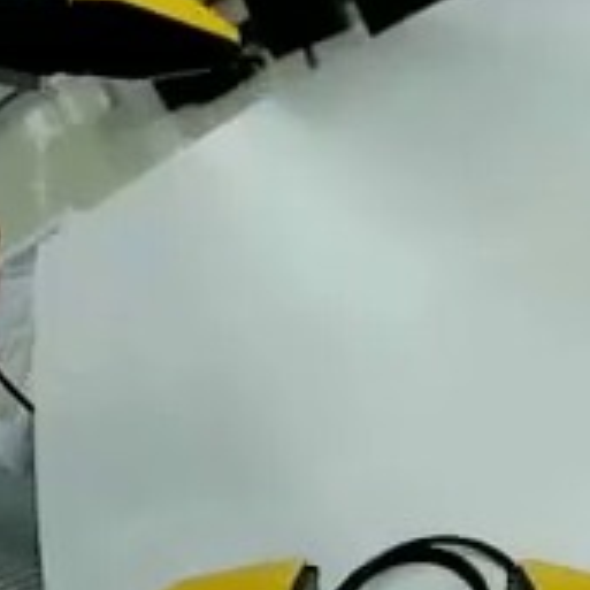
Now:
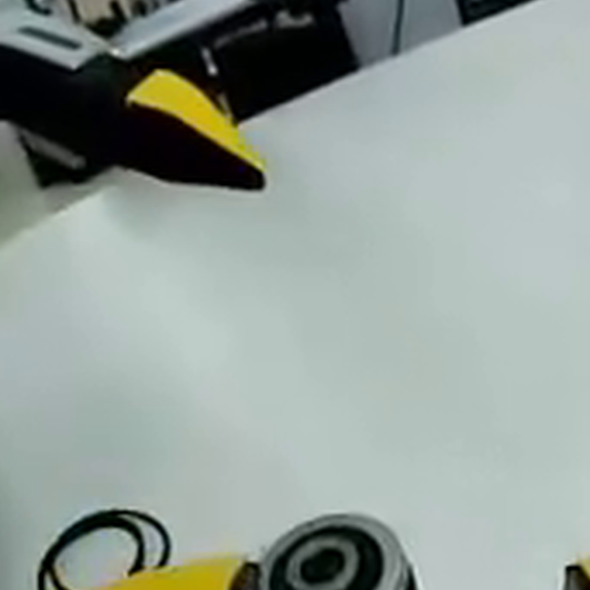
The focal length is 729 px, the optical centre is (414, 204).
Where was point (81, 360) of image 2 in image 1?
[304, 308]
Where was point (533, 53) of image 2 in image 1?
out of view
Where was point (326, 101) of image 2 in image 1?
out of view
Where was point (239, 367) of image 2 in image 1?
[551, 306]
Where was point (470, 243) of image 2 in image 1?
out of view
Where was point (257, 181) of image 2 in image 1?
moved
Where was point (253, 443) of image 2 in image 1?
out of view
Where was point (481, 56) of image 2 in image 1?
out of view
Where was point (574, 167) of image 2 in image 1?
out of view
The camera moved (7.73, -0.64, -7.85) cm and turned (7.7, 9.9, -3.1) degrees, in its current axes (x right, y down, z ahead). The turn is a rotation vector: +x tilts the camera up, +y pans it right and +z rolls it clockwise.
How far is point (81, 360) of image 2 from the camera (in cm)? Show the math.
In image 1: (304, 308)
Lens distortion: too large to triangulate
Estimated depth ~ 34.1 cm
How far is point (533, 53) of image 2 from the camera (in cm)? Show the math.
In image 1: out of view, so can't triangulate
Estimated depth ~ 65.0 cm
